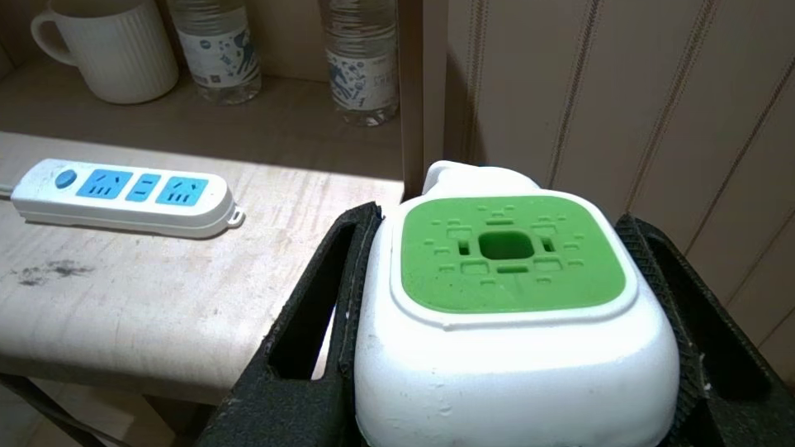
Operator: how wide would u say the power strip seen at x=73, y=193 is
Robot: 4.9 cm
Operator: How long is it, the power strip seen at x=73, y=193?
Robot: 16.5 cm
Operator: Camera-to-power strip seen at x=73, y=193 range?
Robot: 39.9 cm
